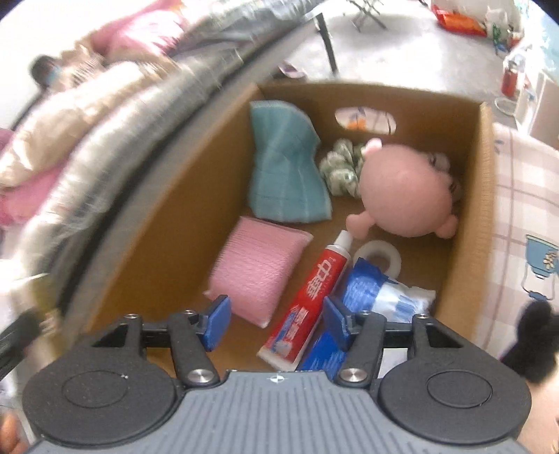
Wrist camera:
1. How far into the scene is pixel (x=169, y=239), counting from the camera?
25.9 cm
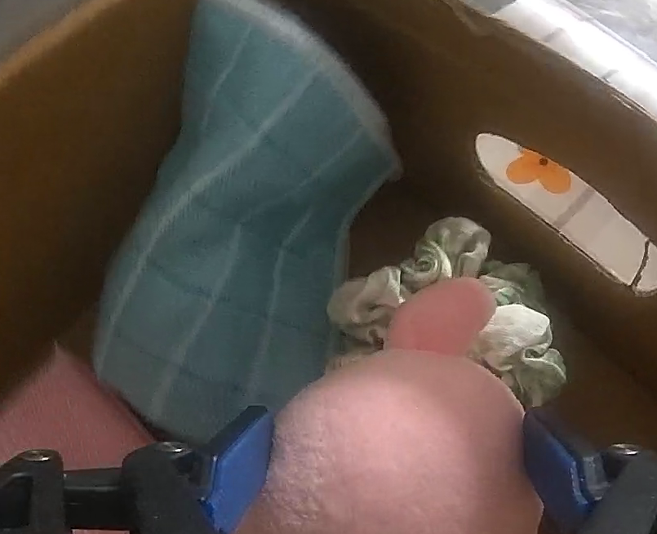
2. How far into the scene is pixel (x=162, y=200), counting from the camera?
19.2 cm
